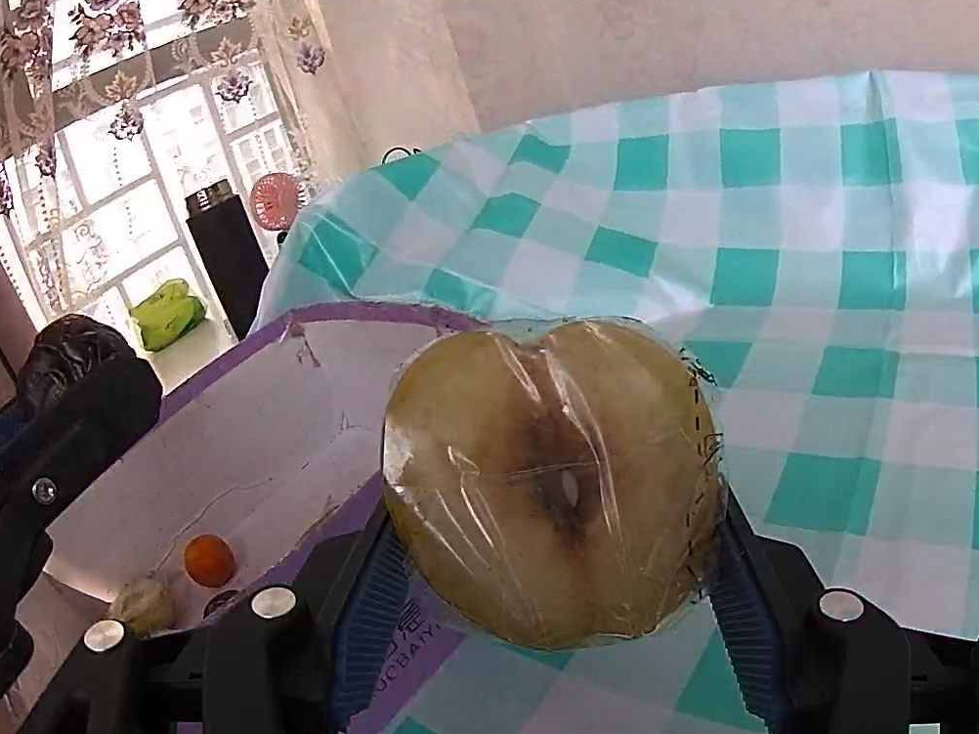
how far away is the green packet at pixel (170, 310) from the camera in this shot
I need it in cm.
~87.3 cm
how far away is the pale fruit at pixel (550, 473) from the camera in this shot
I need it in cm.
~10.0 cm
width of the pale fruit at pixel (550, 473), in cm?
~5.9 cm
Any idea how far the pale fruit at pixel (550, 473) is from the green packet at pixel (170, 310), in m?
~1.019 m
